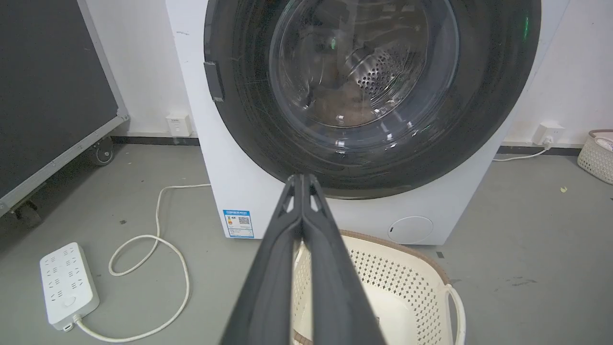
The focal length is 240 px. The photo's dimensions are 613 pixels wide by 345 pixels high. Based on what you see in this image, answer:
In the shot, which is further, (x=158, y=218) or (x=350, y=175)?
(x=158, y=218)

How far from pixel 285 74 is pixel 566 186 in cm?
121.5

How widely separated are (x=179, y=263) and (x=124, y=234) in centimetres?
24.3

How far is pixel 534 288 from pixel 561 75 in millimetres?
866

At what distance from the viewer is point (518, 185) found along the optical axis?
2.960 feet

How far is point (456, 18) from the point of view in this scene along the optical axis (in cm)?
32.7

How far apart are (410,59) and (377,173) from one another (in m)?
0.212

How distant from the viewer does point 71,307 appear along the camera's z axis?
502mm

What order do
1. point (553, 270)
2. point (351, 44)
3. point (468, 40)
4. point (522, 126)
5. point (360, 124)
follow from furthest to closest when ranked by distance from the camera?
point (522, 126)
point (553, 270)
point (360, 124)
point (351, 44)
point (468, 40)

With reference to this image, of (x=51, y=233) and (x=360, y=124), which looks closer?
(x=360, y=124)

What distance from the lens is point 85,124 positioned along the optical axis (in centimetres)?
84.8

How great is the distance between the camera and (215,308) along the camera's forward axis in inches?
21.13

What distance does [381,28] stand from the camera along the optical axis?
1.240 ft

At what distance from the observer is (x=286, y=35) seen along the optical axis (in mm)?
385

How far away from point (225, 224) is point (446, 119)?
565 mm

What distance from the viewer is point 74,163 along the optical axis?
1.017 m

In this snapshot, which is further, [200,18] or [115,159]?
[115,159]

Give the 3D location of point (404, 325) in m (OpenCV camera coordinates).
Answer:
(0.217, 0.348, 0.505)

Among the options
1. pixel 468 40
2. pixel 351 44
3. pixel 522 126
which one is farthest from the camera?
pixel 522 126

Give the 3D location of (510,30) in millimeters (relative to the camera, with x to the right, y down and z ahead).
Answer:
(281, -188, 305)

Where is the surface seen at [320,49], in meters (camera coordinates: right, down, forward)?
(0.025, -0.207, 0.409)

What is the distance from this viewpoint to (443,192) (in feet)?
1.754

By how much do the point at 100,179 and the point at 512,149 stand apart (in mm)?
1819
